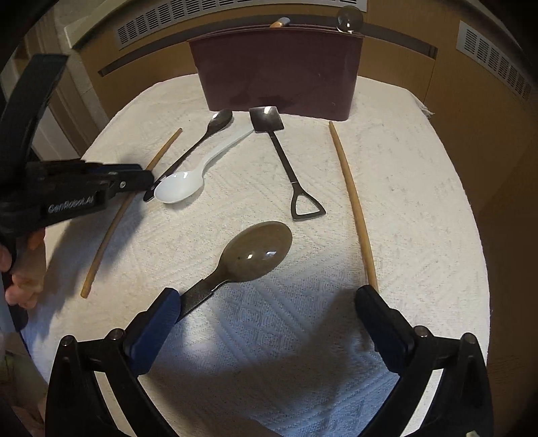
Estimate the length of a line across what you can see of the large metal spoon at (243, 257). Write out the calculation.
Physical span ≈ 7.3 cm
Edge pixels: (189, 288), (291, 232)
Apparent span = sqrt((291 - 189)^2 + (288 - 232)^2) = 116 px
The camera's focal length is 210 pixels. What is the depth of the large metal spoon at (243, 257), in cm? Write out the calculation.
Distance from the camera = focal length * physical span / apparent span = 210 * 7.3 / 116 = 13.2 cm
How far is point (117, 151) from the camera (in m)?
0.216
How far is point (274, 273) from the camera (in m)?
0.121
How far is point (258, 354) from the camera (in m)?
0.097
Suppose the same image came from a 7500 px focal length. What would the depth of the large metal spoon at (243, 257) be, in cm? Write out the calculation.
Distance from the camera = focal length * physical span / apparent span = 7500 * 7.3 / 116 = 472.0 cm
